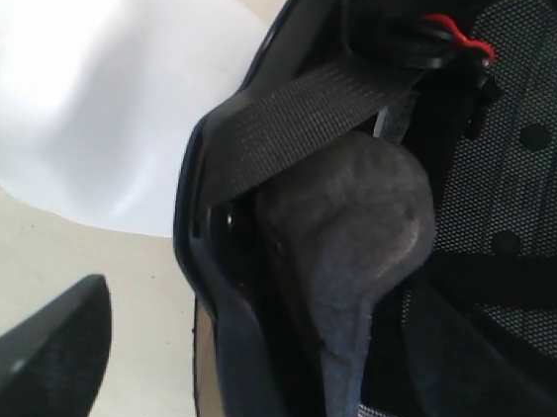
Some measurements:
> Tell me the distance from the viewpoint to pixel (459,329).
The depth is 98 millimeters.
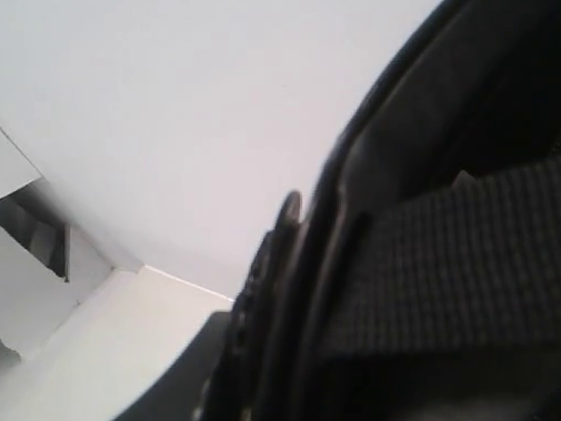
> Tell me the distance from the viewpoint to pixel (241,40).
The depth is 600 millimeters.
